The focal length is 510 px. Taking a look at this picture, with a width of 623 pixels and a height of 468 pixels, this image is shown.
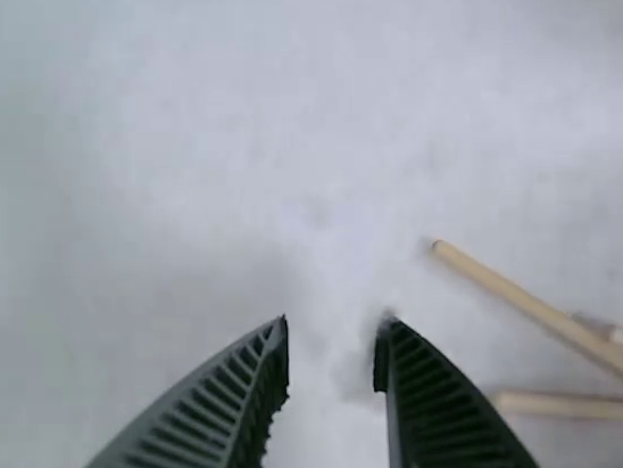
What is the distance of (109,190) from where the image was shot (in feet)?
0.593

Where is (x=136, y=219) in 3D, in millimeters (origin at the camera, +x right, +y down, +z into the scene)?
(-60, -5, 178)

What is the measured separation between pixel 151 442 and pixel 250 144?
116 millimetres

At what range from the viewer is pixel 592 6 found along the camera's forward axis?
182 mm

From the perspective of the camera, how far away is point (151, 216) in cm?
17.8

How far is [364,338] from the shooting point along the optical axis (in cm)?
16.4

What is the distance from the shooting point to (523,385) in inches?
6.21

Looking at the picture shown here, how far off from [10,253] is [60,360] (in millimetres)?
42

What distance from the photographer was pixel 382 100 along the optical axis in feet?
0.592

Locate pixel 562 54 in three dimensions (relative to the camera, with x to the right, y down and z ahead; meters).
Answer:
(0.087, -0.062, 0.179)

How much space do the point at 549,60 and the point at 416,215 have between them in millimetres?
72

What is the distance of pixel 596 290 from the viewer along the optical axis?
162mm

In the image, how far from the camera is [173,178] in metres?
0.180

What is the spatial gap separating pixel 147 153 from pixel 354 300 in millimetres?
89

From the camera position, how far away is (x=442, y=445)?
0.087 meters

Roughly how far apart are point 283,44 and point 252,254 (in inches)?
3.04

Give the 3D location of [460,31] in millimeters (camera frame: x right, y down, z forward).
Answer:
(53, -72, 184)

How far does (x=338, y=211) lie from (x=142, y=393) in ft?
0.285
